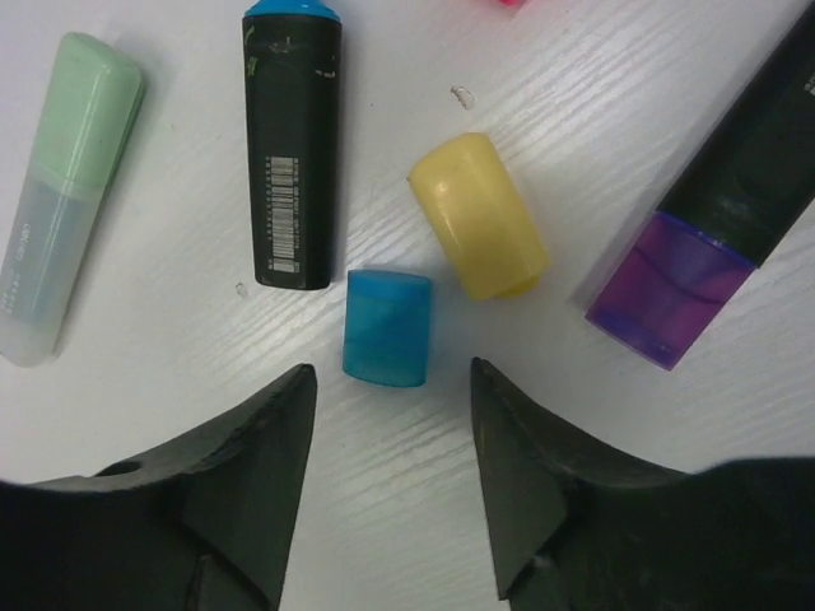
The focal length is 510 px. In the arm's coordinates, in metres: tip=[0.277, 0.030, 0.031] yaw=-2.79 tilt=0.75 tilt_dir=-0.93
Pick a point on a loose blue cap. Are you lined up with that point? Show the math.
Loose blue cap: pixel (389, 325)
Going straight down, the gripper lands at: (392, 374)
Gap right in the picture ~ 0.001 m
Gap up in the picture ~ 0.015 m
Picture right, in the arm's axes = (cos(yaw), sin(yaw)) = (cos(-2.79), sin(-2.79)) = (-0.939, -0.344)
Picture up, in the arm's axes = (-sin(yaw), cos(yaw)) = (0.344, -0.939)
Move = gap right * picture right + gap up * picture up = 0.001 * (-0.939, -0.344) + 0.015 * (0.344, -0.939) = (0.004, -0.014) m
Target = tip + move = (0.277, 0.030) + (0.004, -0.014) = (0.281, 0.016) m
Distance to move = sqrt(0.004**2 + (-0.014)**2) = 0.015 m
Lined up (within 0.02 m)? 0.015 < 0.02, so yes
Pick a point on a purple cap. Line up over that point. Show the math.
Purple cap: pixel (670, 288)
Going straight down, the gripper lands at: (392, 374)
Gap right in the picture ~ 0.073 m
Gap up in the picture ~ 0.027 m
Picture right, in the arm's axes = (cos(yaw), sin(yaw)) = (cos(-2.79), sin(-2.79)) = (-0.939, -0.344)
Picture up, in the arm's axes = (-sin(yaw), cos(yaw)) = (0.344, -0.939)
Move = gap right * picture right + gap up * picture up = 0.073 * (-0.939, -0.344) + 0.027 * (0.344, -0.939) = (-0.059, -0.050) m
Target = tip + move = (0.277, 0.030) + (-0.059, -0.050) = (0.218, -0.020) m
Distance to move = sqrt((-0.059)**2 + (-0.050)**2) = 0.077 m
Lined up before the move (within 0.02 m)? 0.077 >= 0.02, so no
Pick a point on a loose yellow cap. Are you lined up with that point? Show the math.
Loose yellow cap: pixel (479, 214)
Going straight down, the gripper lands at: (392, 374)
Gap right in the picture ~ 0.027 m
Gap up in the picture ~ 0.045 m
Picture right, in the arm's axes = (cos(yaw), sin(yaw)) = (cos(-2.79), sin(-2.79)) = (-0.939, -0.344)
Picture up, in the arm's axes = (-sin(yaw), cos(yaw)) = (0.344, -0.939)
Move = gap right * picture right + gap up * picture up = 0.027 * (-0.939, -0.344) + 0.045 * (0.344, -0.939) = (-0.010, -0.052) m
Target = tip + move = (0.277, 0.030) + (-0.010, -0.052) = (0.267, -0.022) m
Distance to move = sqrt((-0.010)**2 + (-0.052)**2) = 0.053 m
Lined up (within 0.02 m)? 0.053 >= 0.02, so no
